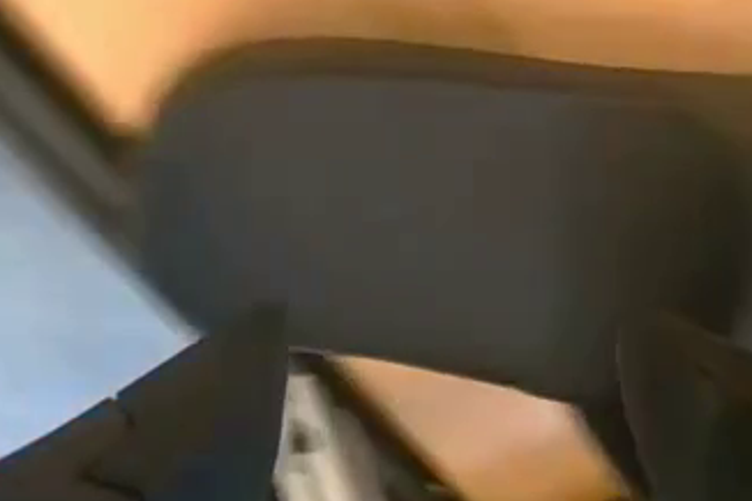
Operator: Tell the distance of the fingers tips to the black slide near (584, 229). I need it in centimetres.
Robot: 6.5
